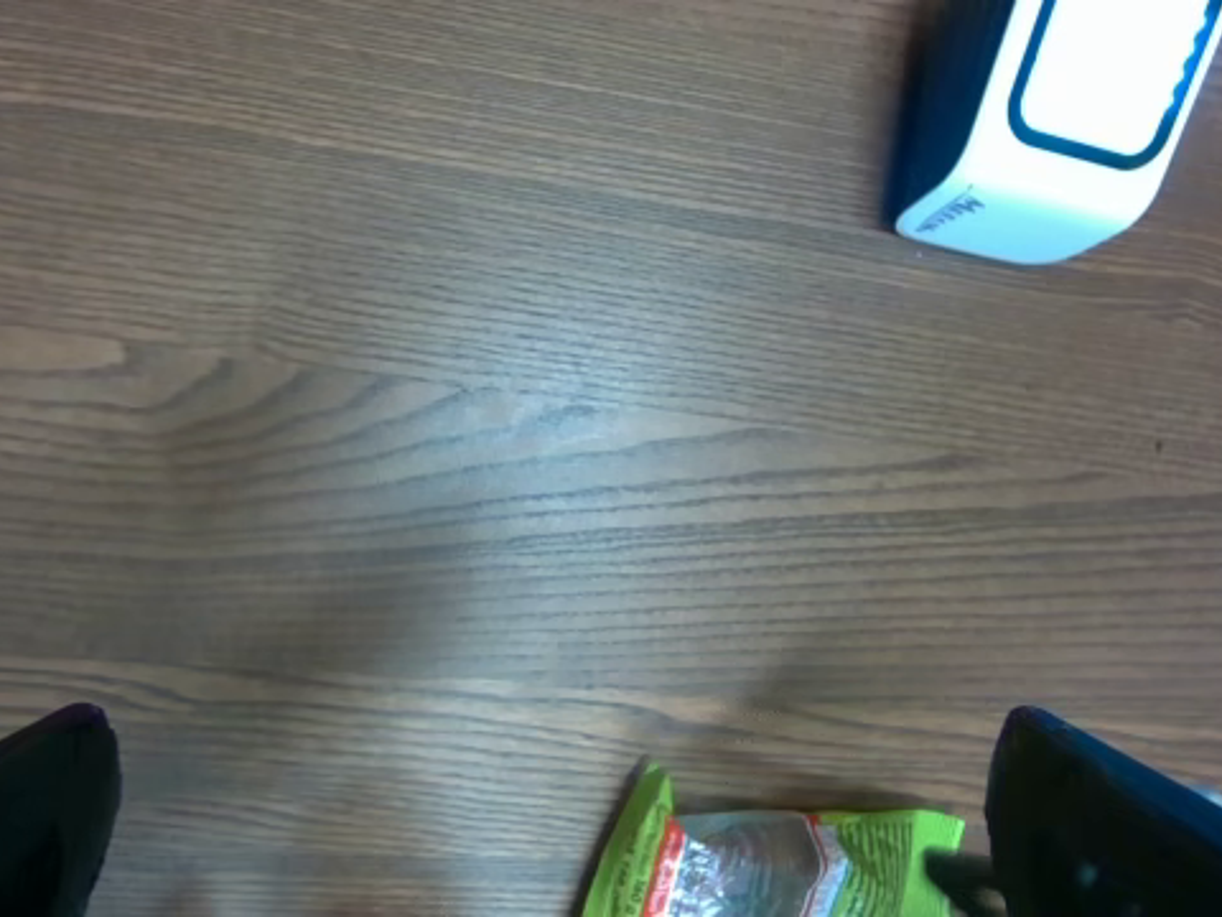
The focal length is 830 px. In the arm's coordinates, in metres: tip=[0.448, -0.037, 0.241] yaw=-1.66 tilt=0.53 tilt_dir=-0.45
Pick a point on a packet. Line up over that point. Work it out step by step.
Packet: at (737, 864)
Going straight down, the gripper lands at: (418, 562)
Offset right in the image ≈ 0.140 m
Offset up in the image ≈ -0.134 m
Image right, in the arm's axes = (cos(yaw), sin(yaw)) = (cos(-1.66), sin(-1.66)) = (-0.089, -0.996)
Image up, in the arm's axes = (-sin(yaw), cos(yaw)) = (0.996, -0.089)
Move = offset right × image right + offset up × image up = 0.140 × (-0.089, -0.996) + (-0.134) × (0.996, -0.089) = (-0.146, -0.128) m
New position = tip + move = (0.448, -0.037) + (-0.146, -0.128) = (0.302, -0.165) m
Distance to move = √((-0.146)² + (-0.128)²) = 0.194 m
Lined up to begin with (within 0.02 m)? 0.194 ≥ 0.02, so no
